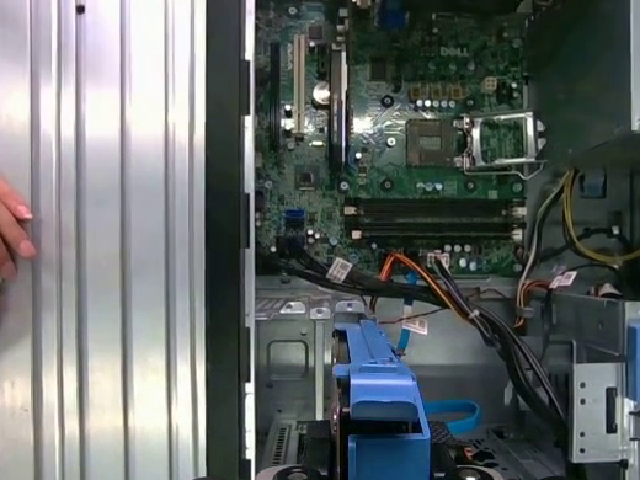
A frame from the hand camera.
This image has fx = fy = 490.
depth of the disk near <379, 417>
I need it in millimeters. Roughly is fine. 121
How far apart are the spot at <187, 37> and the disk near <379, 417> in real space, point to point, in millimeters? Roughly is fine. 435
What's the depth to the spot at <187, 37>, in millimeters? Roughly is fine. 463
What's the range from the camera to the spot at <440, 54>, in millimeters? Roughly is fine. 444
